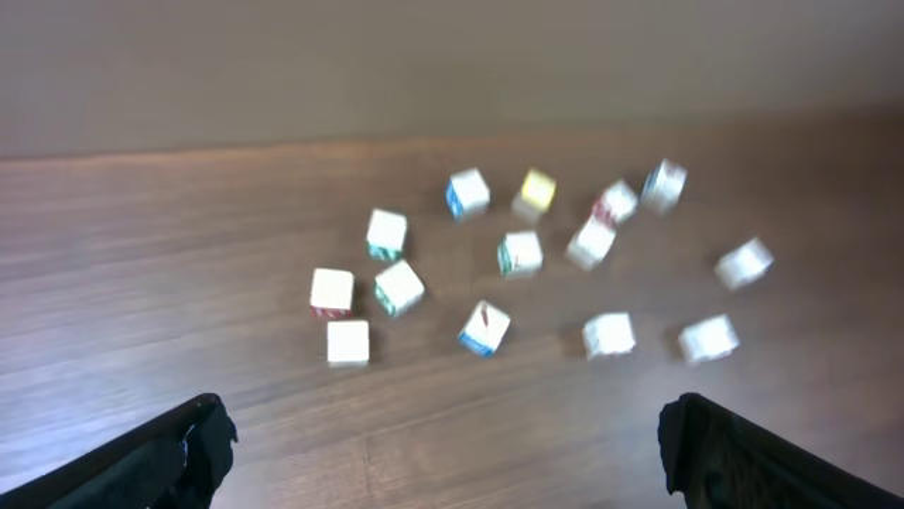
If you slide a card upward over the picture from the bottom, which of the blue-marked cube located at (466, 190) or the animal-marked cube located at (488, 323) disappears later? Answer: The blue-marked cube.
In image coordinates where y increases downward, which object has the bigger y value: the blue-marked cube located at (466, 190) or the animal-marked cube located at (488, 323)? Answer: The animal-marked cube.
